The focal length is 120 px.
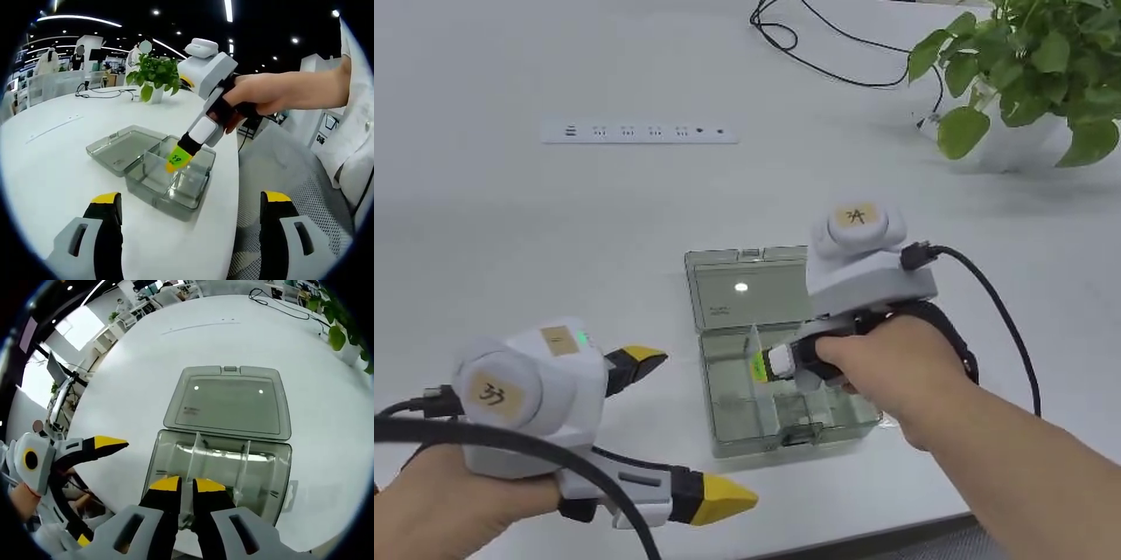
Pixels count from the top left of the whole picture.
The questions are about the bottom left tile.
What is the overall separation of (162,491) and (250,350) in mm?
294

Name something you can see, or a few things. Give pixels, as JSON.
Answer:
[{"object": "clear divider", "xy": [194, 455]}]

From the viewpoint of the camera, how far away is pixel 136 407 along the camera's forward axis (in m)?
0.256

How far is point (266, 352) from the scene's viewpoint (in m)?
0.197

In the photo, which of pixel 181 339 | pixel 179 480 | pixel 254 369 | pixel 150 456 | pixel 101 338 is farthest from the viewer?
pixel 101 338

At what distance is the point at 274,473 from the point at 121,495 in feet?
0.871

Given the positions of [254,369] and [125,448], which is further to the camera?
[125,448]

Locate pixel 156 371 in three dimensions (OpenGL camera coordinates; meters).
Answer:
(-0.076, 0.126, -0.281)

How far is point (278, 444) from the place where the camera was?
10.3 centimetres

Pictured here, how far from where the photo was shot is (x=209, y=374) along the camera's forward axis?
0.190m

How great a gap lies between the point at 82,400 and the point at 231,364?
0.658 meters

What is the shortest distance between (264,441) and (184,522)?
132 millimetres

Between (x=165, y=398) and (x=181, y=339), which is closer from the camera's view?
(x=165, y=398)

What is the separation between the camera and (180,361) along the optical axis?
263 millimetres

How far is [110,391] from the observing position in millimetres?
338

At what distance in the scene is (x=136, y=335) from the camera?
0.504 meters

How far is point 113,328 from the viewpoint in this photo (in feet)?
7.443

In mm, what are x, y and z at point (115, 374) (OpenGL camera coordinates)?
(-264, 179, -374)
